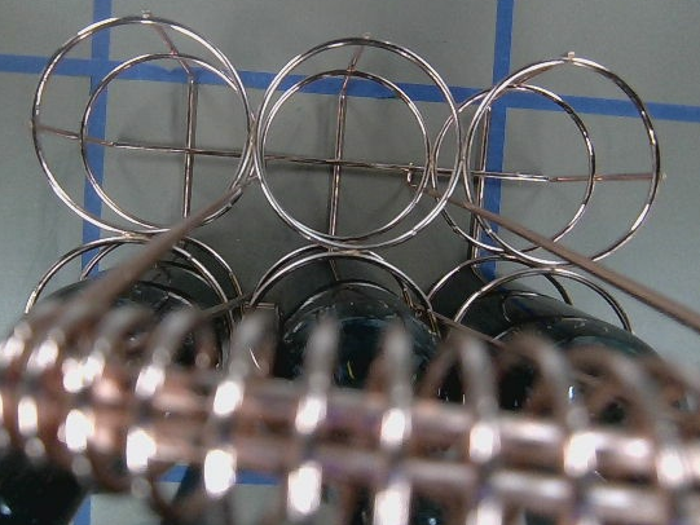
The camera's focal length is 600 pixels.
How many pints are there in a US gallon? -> There are 8 pints in a US gallon.
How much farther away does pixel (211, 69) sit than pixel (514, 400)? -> Roughly 0.136 m
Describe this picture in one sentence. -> A shiny copper-coloured wire rack with round rings, some of them holding dark, glossy bottle-like objects, stands on a grey surface marked with blue tape lines, with blurry coiled metal close to the camera.
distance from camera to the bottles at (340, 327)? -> Roughly 0.201 m
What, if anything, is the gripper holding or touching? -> Can't tell; blurry coiled metal is up close.
